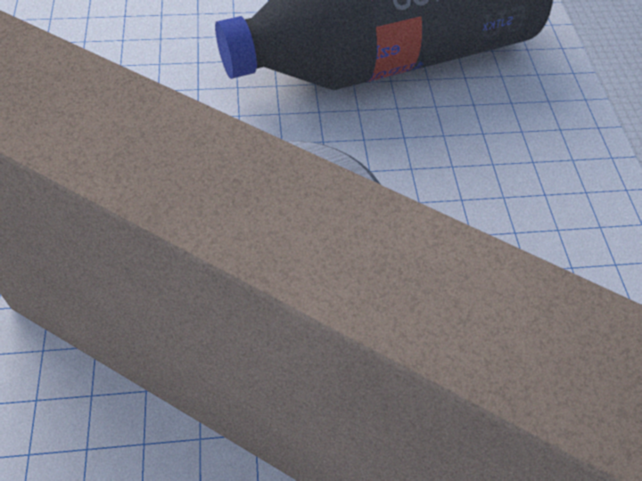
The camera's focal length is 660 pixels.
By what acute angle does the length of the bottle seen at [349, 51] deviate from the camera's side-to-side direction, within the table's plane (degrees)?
22°.

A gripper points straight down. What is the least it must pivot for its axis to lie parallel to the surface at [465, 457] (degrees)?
0°.

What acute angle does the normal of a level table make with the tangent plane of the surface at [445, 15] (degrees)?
28°.

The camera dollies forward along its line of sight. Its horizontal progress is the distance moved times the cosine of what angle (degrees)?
56°.

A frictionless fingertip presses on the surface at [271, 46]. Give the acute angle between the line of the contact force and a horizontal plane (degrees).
23°.

